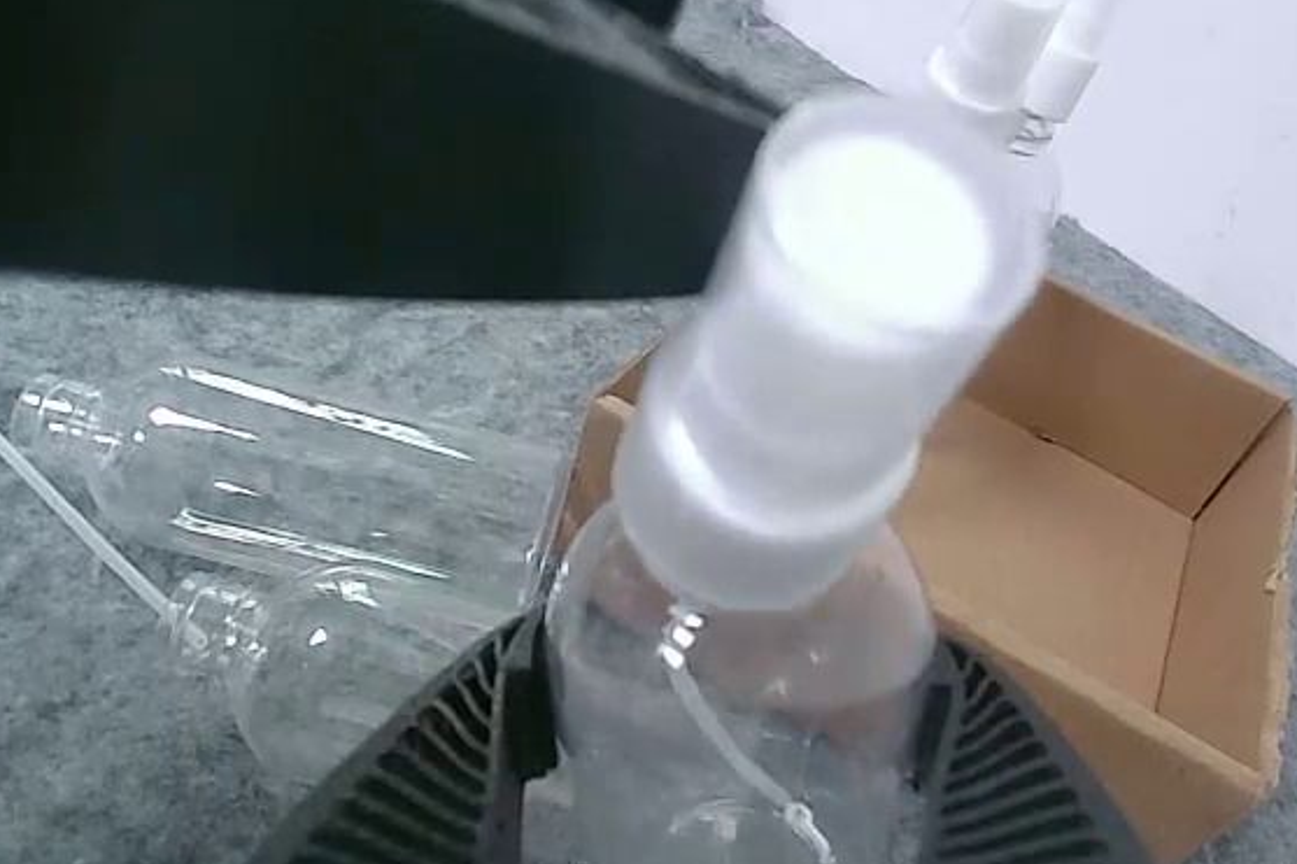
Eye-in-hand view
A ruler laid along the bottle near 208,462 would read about 12.7 cm.
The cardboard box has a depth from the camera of 33.7 cm.
